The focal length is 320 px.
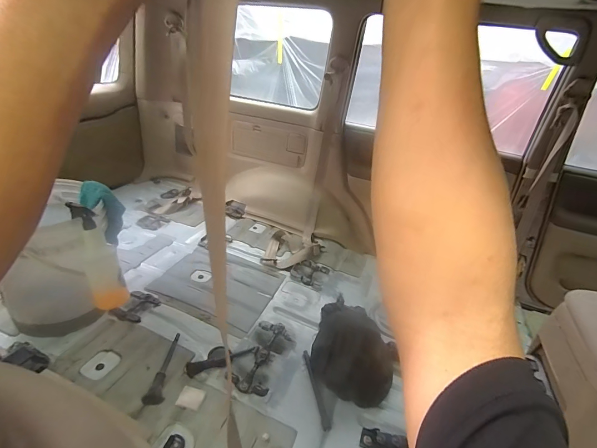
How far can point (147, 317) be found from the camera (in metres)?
1.005

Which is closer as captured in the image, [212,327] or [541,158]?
[212,327]

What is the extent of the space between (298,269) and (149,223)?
74.1cm

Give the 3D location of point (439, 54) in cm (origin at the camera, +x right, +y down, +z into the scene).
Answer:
(8.8, -10.6, 20.3)

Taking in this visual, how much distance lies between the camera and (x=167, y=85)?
168.7 centimetres

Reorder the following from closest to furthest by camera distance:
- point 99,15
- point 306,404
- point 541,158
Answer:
point 99,15 < point 306,404 < point 541,158

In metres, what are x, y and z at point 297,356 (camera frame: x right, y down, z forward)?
(-0.005, 0.400, 0.984)

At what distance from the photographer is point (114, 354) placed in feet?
2.874

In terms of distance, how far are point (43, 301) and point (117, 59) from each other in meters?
1.238

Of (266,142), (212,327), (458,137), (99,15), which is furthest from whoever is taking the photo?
(266,142)

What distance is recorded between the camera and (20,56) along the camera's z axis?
0.149 m

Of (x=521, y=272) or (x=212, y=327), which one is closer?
(x=212, y=327)

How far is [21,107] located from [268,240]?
1336 millimetres

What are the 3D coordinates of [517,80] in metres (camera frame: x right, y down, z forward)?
(0.826, -0.542, 1.234)

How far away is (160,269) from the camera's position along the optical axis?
125.7 centimetres

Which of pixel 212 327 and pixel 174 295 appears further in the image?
pixel 174 295

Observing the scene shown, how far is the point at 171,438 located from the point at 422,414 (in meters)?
0.758

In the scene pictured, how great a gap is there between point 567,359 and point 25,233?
3.596ft

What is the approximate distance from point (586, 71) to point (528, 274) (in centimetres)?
85.6

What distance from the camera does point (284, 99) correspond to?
164.5 cm

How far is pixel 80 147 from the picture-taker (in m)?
1.571

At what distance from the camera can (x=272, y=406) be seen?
33.67 inches

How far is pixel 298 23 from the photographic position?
139.3 centimetres
